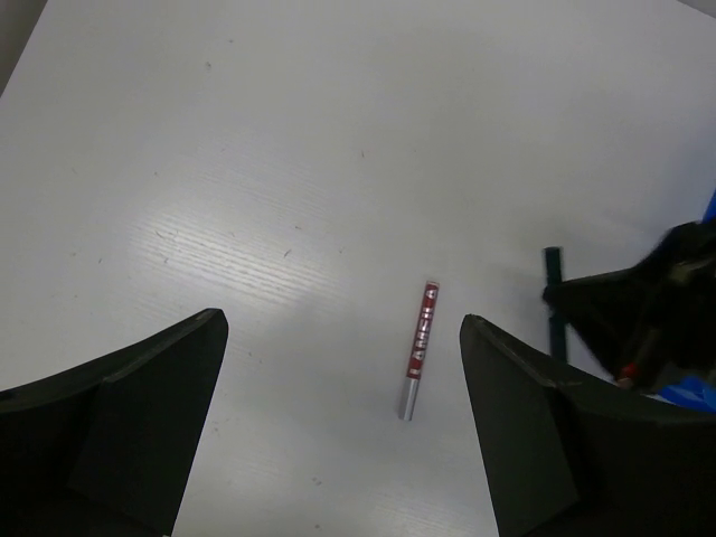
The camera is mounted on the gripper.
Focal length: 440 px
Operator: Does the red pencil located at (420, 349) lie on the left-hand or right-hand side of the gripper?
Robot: The red pencil located at (420, 349) is positioned to the gripper's right.
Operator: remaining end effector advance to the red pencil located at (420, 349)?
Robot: The fingertips would draw even with the red pencil located at (420, 349) after a forward move of 12.5 cm.
